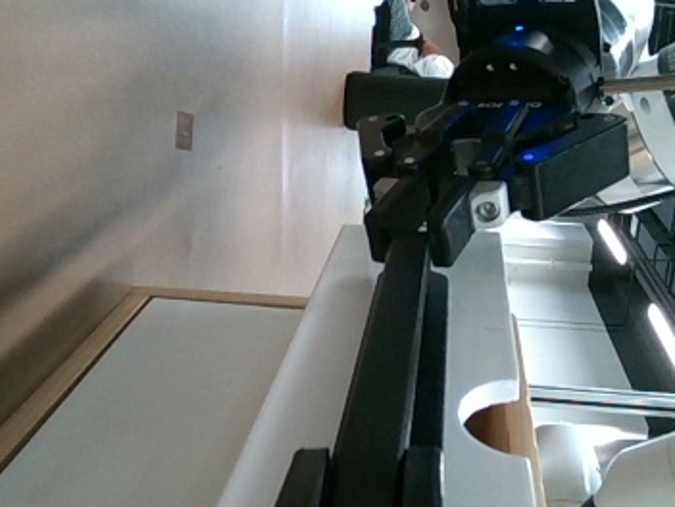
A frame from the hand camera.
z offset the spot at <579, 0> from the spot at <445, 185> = 6cm
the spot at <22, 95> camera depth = 29cm
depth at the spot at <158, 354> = 36cm
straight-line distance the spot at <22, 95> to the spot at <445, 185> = 16cm
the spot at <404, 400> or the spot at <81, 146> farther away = The spot at <81, 146>
